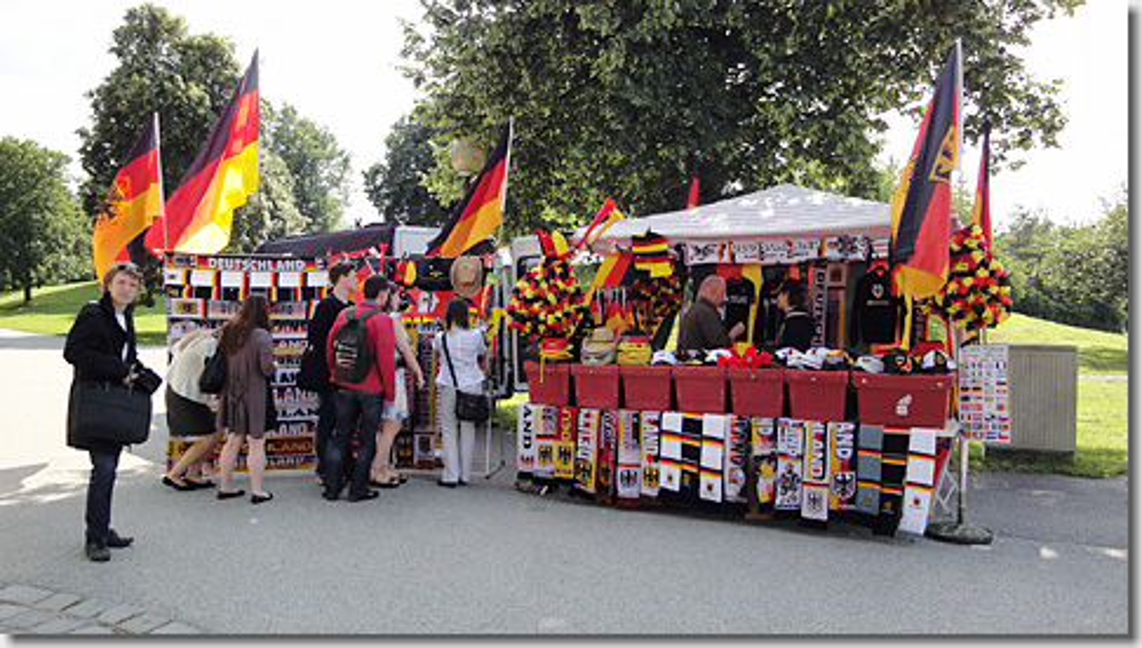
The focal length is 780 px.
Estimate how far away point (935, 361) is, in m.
5.68
